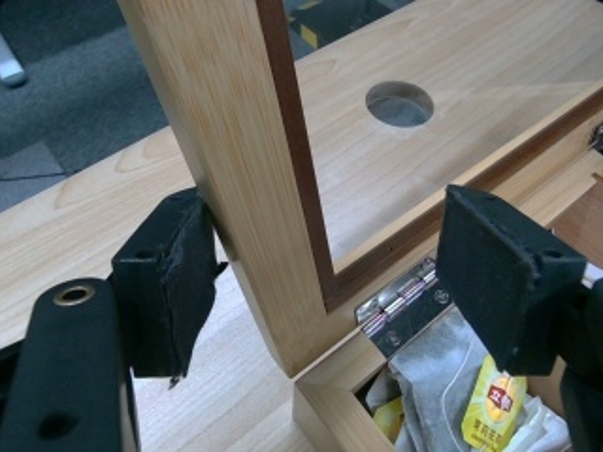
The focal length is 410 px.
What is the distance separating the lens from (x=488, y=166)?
15.2cm

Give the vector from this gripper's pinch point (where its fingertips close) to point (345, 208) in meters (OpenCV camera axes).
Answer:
(0.018, -0.013, 0.138)

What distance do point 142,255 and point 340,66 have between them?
0.289 m

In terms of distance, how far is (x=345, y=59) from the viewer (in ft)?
1.080

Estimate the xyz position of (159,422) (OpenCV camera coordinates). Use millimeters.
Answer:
(-64, 89, 183)

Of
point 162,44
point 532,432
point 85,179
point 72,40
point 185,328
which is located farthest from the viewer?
point 72,40

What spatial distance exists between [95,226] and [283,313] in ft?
0.572

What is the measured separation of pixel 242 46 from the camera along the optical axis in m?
0.066

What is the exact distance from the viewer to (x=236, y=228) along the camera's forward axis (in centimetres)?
8.1

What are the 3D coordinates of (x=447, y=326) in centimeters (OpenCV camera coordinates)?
(5.0, 3.5, 14.1)

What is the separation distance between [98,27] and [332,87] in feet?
4.825

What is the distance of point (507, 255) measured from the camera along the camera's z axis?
0.079m

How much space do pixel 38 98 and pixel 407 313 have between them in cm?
143.1

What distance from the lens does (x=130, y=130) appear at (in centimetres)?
116.4

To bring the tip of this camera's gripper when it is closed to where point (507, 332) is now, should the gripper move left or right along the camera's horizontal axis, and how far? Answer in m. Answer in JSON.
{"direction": "right", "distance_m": 0.032}

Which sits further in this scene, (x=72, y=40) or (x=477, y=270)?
(x=72, y=40)

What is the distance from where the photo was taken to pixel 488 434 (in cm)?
13.9

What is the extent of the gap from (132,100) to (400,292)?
1287 mm

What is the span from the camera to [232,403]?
18.8 centimetres

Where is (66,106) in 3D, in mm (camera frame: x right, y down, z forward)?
(-702, -358, 1213)

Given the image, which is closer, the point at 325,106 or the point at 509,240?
the point at 509,240

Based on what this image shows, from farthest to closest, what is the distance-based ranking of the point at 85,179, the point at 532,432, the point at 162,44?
1. the point at 85,179
2. the point at 532,432
3. the point at 162,44

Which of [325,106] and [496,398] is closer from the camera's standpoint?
[496,398]

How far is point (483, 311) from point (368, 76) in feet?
0.877

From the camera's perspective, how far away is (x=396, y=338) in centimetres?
13.4

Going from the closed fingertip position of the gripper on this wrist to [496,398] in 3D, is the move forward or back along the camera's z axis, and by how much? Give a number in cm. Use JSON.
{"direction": "forward", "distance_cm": 3.0}

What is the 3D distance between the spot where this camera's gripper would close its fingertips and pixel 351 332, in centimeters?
4.0
